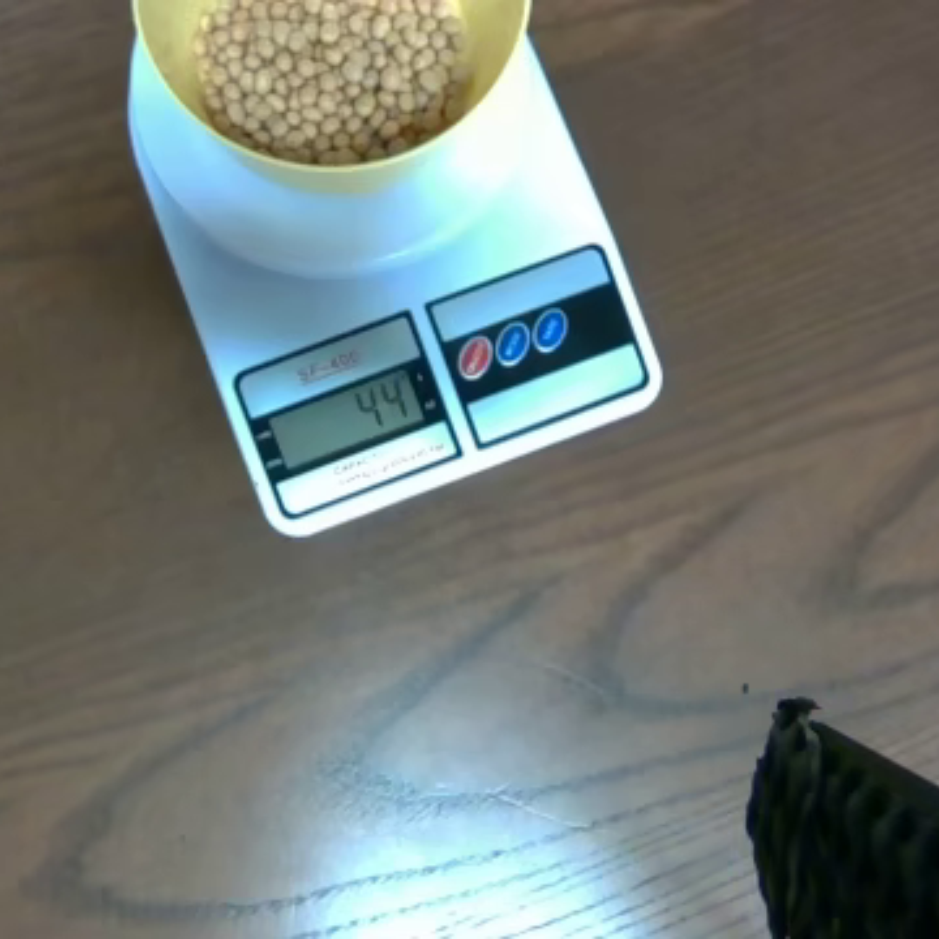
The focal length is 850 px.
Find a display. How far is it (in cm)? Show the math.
Pixel: (371, 408)
Opposite edges: (279, 443), (414, 394)
Apparent size = sqrt((414 - 279)**2 + (443 - 394)**2) = 144 px
True size ~ 5.1 cm
Depth = focal length * true size / apparent size = 850 * 5.1 / 144 = 30.1 cm
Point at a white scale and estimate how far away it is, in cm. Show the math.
Pixel: (418, 361)
Opposite edges: (187, 304), (580, 163)
Apparent size = sqrt((580 - 187)**2 + (304 - 163)**2) = 418 px
True size ~ 15.1 cm
Depth = focal length * true size / apparent size = 850 * 15.1 / 418 = 30.7 cm
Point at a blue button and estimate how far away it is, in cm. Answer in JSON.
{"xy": [551, 324], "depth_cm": 30.4}
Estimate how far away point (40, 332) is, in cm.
32.6
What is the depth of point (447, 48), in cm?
28.6
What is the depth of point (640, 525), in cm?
31.6
